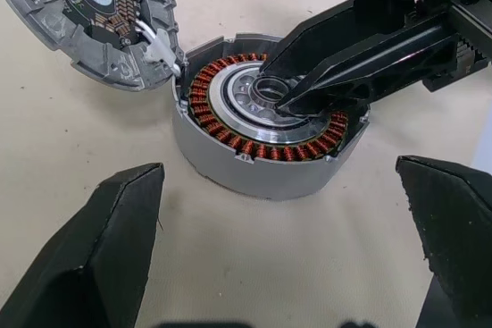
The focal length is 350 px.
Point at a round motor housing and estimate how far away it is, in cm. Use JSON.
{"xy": [268, 175], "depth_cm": 12.0}
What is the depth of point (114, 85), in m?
0.106
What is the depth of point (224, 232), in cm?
12.3
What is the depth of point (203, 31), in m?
0.209
